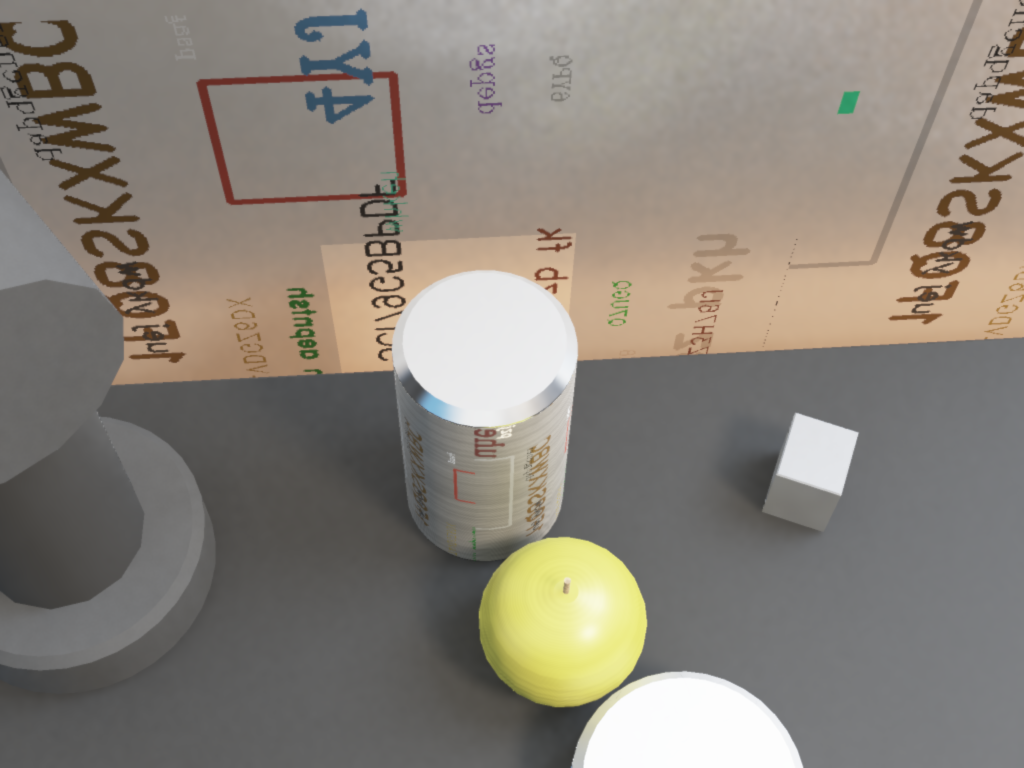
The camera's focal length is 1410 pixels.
Input: Hey, which is nearer the camera, the surface at <558, 524> or the can near <484, 411>?
Output: the can near <484, 411>
Input: Guess how far the block near <810, 472> is from the lens. I need it in millimeters.
Output: 570 mm
Input: From the camera, how far is the surface at <315, 495>? I need it in millimeters.
Output: 600 mm
Input: Farther one, the surface at <46, 658> or the surface at <571, 443>?
Output: the surface at <571, 443>
Input: I want to know how far the surface at <873, 36> is from the camera. I need it in millimeters.
Output: 534 mm
Input: From this vantage point, how far off is the surface at <744, 715>? I need it in millimeters.
Output: 518 mm
Input: From the camera's point of view, is the surface at <551, 612> more than 300 mm away? Answer yes or no.
Output: yes
